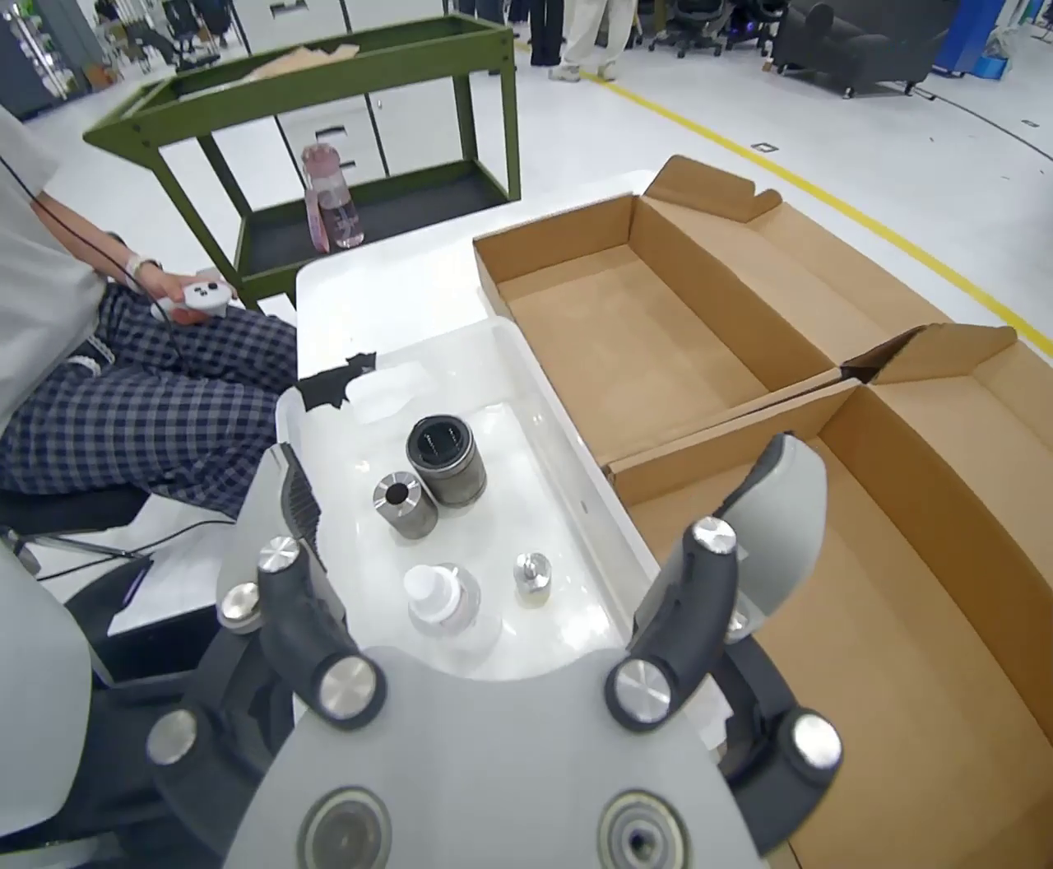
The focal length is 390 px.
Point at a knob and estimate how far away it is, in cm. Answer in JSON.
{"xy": [531, 577], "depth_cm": 28.4}
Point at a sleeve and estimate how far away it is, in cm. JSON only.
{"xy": [444, 460], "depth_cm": 29.2}
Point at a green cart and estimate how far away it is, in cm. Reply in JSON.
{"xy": [329, 82], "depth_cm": 62.4}
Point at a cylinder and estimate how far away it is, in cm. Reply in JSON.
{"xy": [402, 503], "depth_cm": 29.2}
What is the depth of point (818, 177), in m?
1.839
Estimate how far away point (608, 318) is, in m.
0.447
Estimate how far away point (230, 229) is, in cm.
198.5
